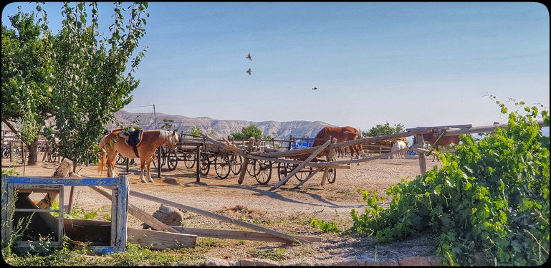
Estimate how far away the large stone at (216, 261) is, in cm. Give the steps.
Edge pixels: (202, 262), (229, 262)
Actual span ≈ 30.8 cm
Apparent span = 229 - 202 = 27 px
Focal length ≈ 480 px
Depth = focal length * actual span / apparent span = 480 * 30.8 / 27 = 547.6 cm
